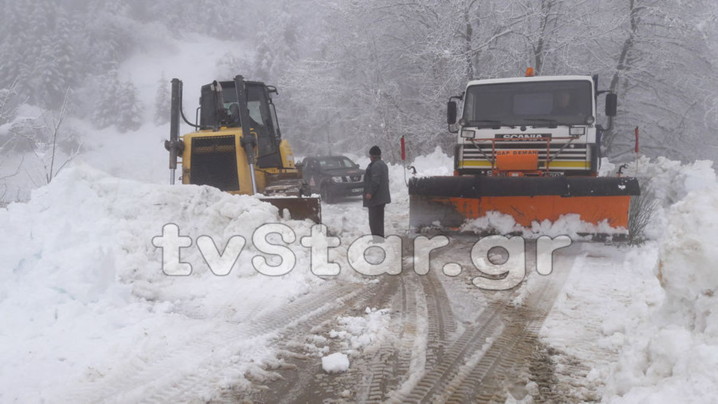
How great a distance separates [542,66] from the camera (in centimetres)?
1920

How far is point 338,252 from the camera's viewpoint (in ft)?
22.7

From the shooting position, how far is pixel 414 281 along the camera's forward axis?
233 inches

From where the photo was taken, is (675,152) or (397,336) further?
(675,152)

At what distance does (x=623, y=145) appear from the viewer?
20.9 m

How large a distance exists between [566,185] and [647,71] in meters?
14.9

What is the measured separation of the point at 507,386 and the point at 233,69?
2523 inches

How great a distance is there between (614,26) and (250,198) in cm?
1539

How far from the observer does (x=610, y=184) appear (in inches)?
281

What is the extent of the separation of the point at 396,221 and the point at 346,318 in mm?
6570

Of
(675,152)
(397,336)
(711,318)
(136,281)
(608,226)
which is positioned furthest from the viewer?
(675,152)

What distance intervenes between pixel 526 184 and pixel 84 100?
7096 cm

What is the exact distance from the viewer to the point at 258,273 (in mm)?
5836

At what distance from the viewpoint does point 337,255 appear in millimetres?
6789

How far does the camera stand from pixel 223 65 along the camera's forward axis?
70.4 meters

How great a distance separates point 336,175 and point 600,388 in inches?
514

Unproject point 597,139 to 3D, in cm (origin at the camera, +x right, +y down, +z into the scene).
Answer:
(391, -102, 820)

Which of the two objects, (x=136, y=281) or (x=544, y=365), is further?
(x=136, y=281)

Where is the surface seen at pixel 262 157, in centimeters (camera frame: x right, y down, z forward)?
(-196, -91, 1021)

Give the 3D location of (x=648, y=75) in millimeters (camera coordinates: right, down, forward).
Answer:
(11311, -4959, 19516)

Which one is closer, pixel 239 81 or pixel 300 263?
pixel 300 263

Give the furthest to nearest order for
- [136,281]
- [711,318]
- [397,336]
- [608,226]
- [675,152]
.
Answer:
[675,152]
[608,226]
[136,281]
[397,336]
[711,318]

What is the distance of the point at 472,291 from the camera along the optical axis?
5.42 meters
